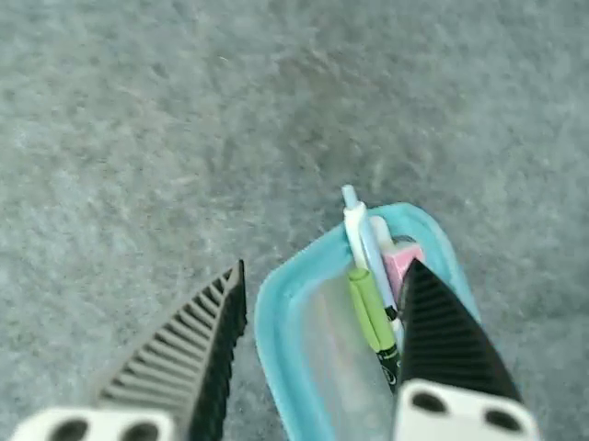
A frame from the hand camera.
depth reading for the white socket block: Not found
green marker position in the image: (373, 312)
